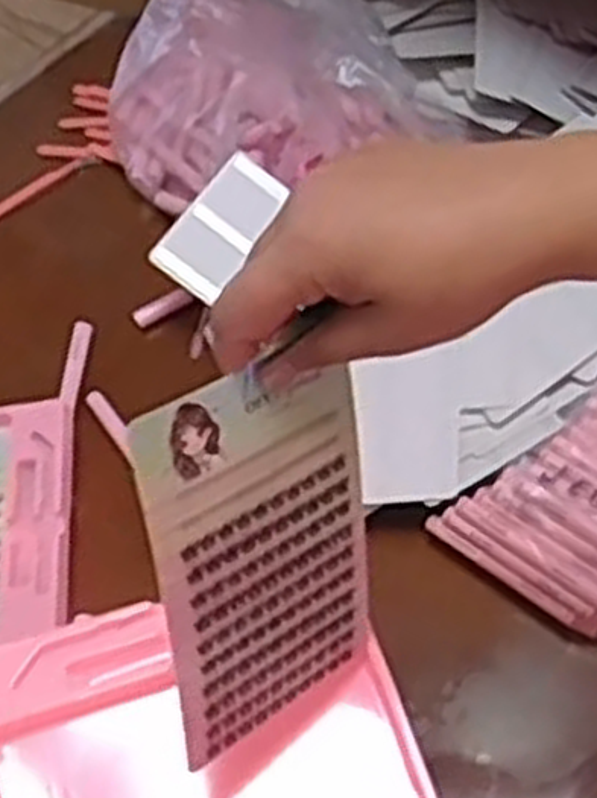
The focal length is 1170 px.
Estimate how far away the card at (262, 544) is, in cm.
49.6
